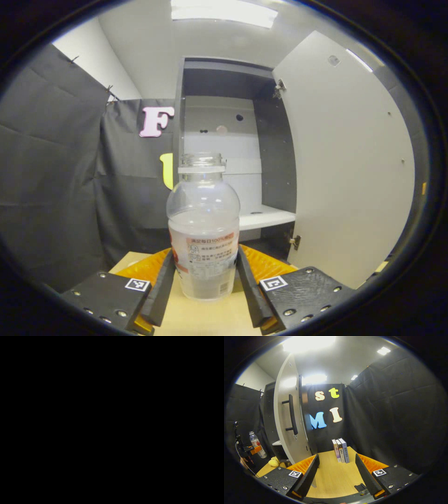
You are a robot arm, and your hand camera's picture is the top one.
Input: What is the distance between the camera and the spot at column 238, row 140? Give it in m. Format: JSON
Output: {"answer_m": 0.515}
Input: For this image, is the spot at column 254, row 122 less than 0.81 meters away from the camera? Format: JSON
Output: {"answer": true}
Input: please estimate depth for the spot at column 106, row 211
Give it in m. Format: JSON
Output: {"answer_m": 0.536}
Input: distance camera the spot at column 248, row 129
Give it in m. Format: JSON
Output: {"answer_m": 0.530}
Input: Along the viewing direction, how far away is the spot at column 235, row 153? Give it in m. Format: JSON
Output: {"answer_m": 0.506}
